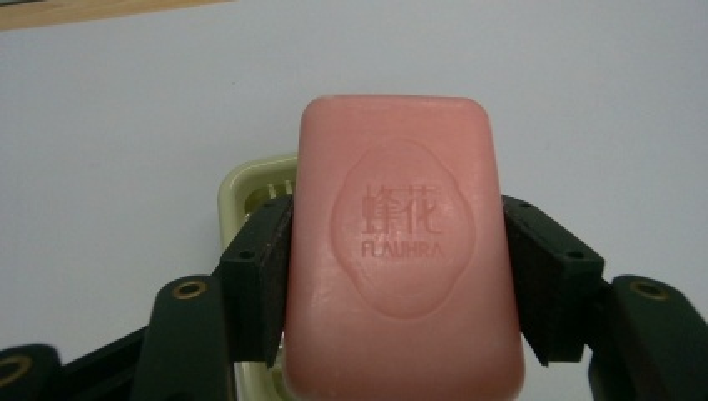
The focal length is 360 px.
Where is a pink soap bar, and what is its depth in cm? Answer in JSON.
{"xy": [401, 321], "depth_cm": 7.4}
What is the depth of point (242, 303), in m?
0.070
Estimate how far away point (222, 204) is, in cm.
17.1
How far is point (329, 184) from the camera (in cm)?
8.5
